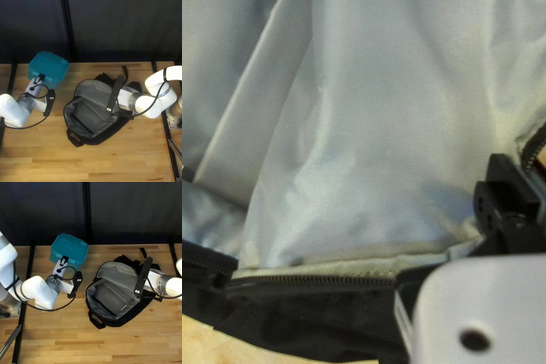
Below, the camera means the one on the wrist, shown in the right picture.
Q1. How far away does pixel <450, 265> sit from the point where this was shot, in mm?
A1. About 81 mm.

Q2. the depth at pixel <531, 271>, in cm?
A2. About 7.6 cm.

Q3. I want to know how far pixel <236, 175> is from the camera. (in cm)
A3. About 24.5 cm.

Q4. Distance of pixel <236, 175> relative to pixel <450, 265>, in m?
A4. About 0.197 m.

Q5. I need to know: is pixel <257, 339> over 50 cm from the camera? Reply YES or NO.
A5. NO.

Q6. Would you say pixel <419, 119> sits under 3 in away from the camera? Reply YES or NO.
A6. NO.

